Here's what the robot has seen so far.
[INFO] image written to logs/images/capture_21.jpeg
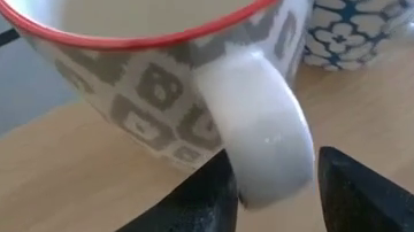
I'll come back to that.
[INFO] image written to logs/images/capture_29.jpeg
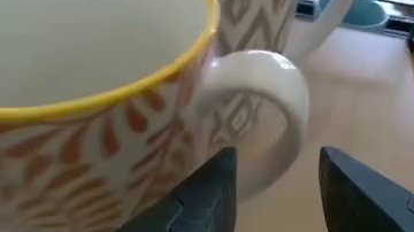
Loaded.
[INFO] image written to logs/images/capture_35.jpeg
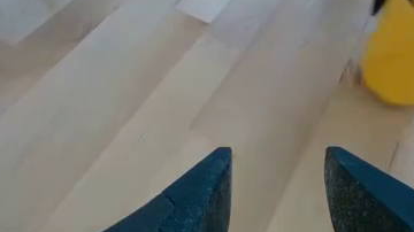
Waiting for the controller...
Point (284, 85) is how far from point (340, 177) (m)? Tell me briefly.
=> Going straight from point (340, 177) to point (284, 85) covers 0.256 m.
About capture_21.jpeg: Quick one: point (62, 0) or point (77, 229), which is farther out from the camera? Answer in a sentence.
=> Measured from the camera, the farther of point (77, 229) and point (62, 0) is point (77, 229).
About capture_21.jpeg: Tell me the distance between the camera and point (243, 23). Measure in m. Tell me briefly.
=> Measured from the camera, point (243, 23) is 0.075 m away.
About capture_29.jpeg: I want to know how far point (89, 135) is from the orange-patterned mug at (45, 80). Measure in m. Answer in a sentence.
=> The vector from point (89, 135) to the orange-patterned mug at (45, 80) has a length of 0.066 m.
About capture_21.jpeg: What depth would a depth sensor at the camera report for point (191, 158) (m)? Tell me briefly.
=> From the lens, point (191, 158) is about 0.129 m away.
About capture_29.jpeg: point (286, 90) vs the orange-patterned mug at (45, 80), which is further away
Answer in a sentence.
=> Of the two, point (286, 90) and the orange-patterned mug at (45, 80), the farther is the orange-patterned mug at (45, 80).
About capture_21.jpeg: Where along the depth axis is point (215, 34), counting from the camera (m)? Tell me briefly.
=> The camera is separated from point (215, 34) by 0.074 m.
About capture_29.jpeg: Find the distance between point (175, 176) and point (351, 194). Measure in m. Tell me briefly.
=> As the crow flies, point (175, 176) to point (351, 194) is 0.046 m.
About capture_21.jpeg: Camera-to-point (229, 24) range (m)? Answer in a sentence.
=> Relative to the camera, point (229, 24) sits at a depth of 0.074 m.
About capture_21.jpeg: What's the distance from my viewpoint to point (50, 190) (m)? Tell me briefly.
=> Point (50, 190) sits 0.179 m from the camera.
